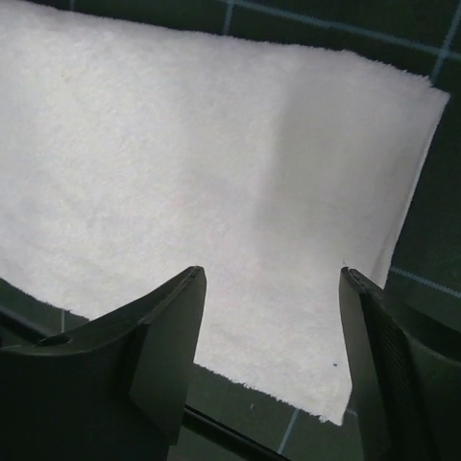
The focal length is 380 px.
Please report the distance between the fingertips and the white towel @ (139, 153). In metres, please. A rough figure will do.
0.11
